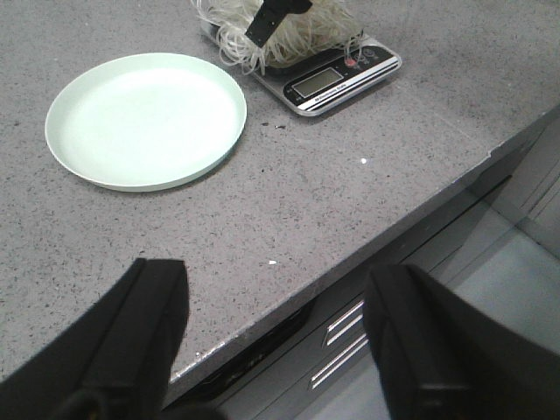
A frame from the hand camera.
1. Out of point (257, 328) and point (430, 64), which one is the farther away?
Point (430, 64).
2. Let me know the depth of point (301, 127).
42.8 cm.
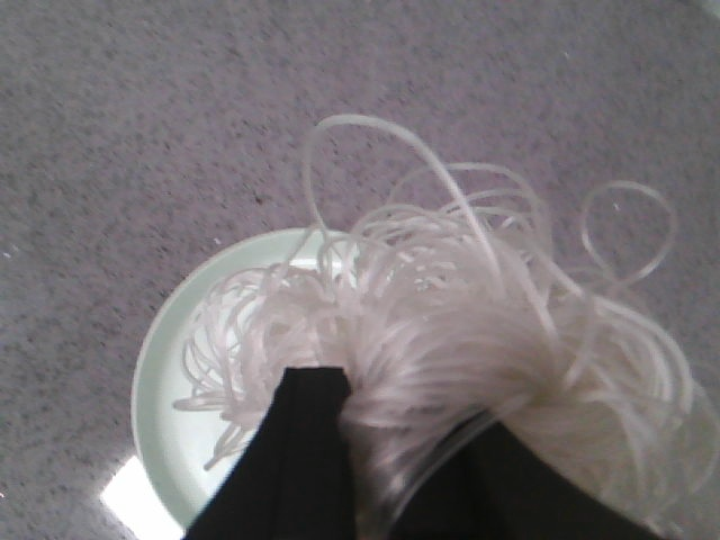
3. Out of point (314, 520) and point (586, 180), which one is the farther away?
Point (586, 180).
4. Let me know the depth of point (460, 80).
41.5 cm.
